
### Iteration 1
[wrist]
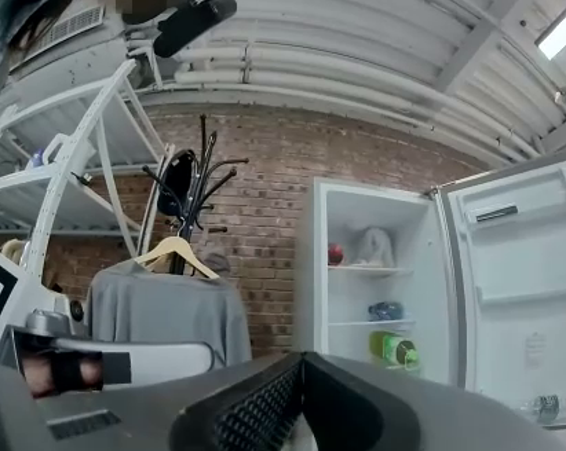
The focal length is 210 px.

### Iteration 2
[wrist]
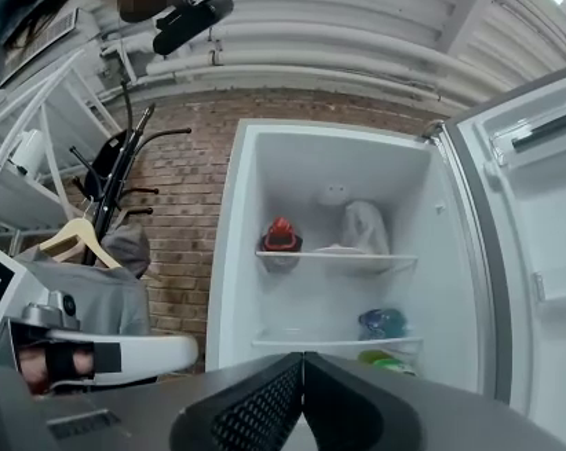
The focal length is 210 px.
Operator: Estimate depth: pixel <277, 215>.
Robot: 29.7 in
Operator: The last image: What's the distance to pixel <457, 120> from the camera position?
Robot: 13.4 in
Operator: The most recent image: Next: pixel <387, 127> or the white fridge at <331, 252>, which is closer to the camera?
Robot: the white fridge at <331, 252>
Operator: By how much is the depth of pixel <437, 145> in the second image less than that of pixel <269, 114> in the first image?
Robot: 36.5 in
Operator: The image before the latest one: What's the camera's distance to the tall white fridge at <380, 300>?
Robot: 26.3 in
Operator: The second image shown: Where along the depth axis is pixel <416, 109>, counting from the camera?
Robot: 54.1 in
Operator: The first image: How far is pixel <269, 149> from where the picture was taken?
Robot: 47.0 in
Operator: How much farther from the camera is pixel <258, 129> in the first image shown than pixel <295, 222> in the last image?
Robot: 19.0 in
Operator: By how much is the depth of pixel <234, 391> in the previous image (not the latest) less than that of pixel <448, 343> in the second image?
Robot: 9.8 in
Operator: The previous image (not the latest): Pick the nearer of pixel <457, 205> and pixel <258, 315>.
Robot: pixel <457, 205>
